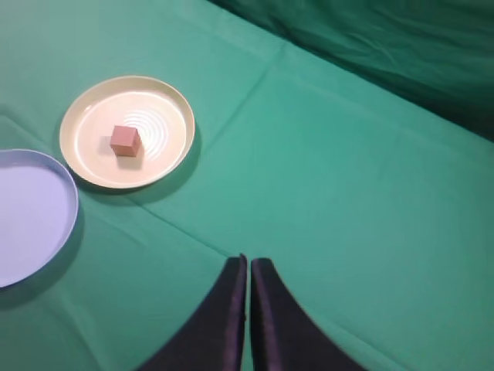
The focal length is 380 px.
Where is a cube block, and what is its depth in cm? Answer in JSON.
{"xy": [126, 143], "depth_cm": 52.3}
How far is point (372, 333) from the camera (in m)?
0.45
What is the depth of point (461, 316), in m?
0.47
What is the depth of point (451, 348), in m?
0.45
